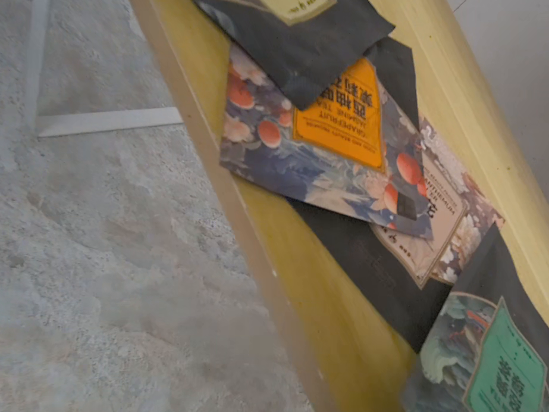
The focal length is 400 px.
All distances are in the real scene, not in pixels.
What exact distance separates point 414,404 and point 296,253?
0.05 metres

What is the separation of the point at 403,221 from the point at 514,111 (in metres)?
0.35

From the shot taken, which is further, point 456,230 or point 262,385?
point 262,385

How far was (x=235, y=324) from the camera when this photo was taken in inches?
11.07

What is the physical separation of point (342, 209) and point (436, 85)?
0.366 feet

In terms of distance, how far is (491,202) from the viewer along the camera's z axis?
0.608 feet

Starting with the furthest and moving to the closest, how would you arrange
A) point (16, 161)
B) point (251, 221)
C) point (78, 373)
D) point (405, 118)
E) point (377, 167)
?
1. point (16, 161)
2. point (78, 373)
3. point (405, 118)
4. point (377, 167)
5. point (251, 221)

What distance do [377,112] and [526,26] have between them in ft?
1.15

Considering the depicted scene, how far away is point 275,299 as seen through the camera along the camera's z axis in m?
0.11

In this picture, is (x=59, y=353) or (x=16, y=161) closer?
(x=59, y=353)

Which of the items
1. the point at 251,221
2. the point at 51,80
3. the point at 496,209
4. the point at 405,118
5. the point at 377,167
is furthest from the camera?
the point at 51,80

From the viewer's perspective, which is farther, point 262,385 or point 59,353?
point 262,385

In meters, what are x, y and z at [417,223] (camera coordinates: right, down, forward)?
(0.053, 0.006, 0.141)

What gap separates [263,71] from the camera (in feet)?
0.44

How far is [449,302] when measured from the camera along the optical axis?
129mm

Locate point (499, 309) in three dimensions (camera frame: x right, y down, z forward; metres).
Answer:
(0.088, 0.038, 0.140)

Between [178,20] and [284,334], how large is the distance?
9.3 cm

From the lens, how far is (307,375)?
0.357 feet

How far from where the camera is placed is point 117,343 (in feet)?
0.81

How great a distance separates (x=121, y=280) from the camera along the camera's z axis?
0.26m

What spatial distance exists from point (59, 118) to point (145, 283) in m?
0.11

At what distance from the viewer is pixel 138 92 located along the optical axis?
32.8 centimetres

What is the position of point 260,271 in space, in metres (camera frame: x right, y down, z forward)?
(-0.003, 0.018, 0.117)
